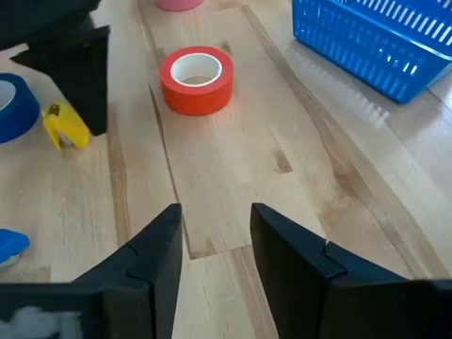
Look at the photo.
Input: Is the blue plastic basket at 397,41 positioned to the right of the end effector? True or false?
Output: True.
Input: Getting the red tape roll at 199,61 to the blue plastic basket at 397,41 means moving it which way on screen, right or left?
Output: right
Input: Down or up in the image: which way moves the gripper away from the blue plastic basket at 397,41?
Output: down
